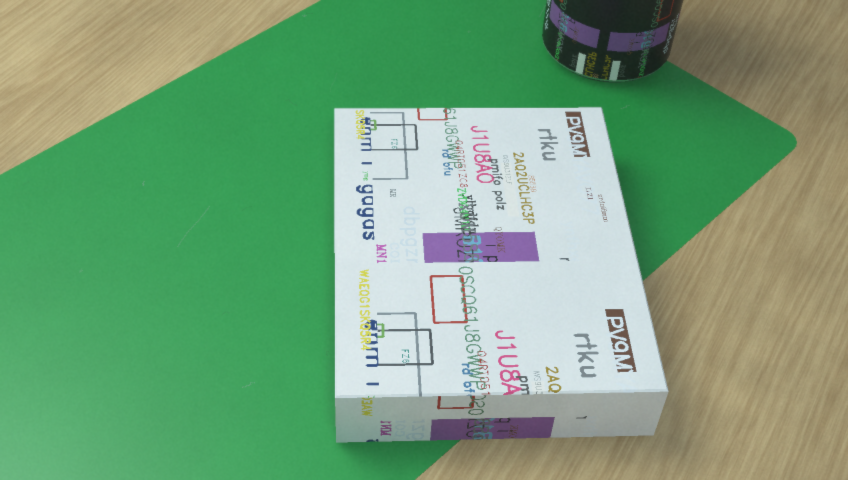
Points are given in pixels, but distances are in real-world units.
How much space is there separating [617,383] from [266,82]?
27.6 cm

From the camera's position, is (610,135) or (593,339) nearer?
(593,339)

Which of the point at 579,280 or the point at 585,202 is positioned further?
the point at 585,202

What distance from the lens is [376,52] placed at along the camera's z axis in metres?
0.66

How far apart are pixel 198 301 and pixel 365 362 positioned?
10.2 centimetres

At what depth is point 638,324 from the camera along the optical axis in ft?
1.61

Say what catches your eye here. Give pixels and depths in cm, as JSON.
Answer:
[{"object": "box", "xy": [487, 279], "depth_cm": 50.5}]

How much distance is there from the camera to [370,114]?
0.57 meters

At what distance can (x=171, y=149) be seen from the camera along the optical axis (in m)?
0.60

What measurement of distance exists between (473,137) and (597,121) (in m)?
0.06

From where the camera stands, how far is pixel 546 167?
0.55 m

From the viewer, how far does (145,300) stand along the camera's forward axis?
0.53 metres

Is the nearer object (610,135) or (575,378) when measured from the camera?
(575,378)

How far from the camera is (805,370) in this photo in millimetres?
521

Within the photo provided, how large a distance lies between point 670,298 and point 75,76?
1.112ft

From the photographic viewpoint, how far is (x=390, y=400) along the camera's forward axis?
464 millimetres

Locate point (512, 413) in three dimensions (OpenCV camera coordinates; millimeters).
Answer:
(36, 71, 475)

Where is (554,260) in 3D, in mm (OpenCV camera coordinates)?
(58, 9, 514)
